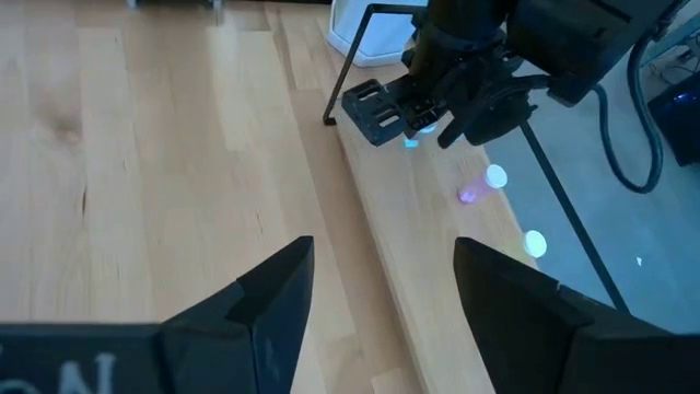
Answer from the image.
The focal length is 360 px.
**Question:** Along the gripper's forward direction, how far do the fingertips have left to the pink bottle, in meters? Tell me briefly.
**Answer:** 0.274 metres.

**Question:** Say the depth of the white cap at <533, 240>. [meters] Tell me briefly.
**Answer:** 0.368 metres or so.

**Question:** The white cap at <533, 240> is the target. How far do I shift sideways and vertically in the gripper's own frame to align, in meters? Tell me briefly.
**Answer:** The gripper should go 0.181 metres right and 0.120 metres down.

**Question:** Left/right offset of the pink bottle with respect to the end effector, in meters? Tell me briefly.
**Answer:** 0.142 metres right to line up with the pink bottle.

